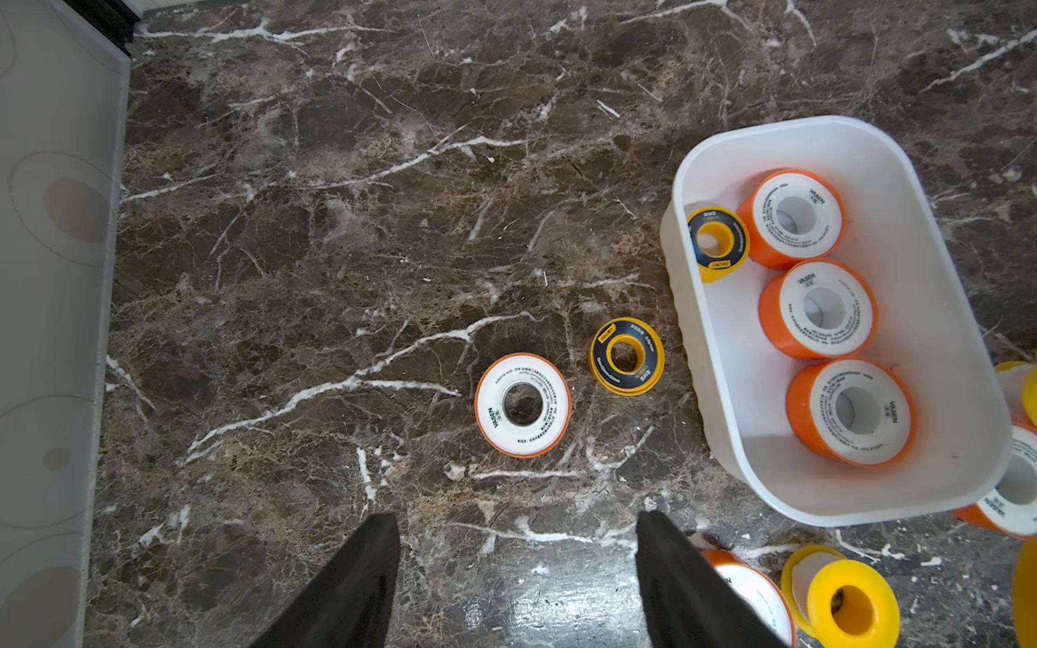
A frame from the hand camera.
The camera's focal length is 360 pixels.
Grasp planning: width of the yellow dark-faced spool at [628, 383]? 5.7 centimetres
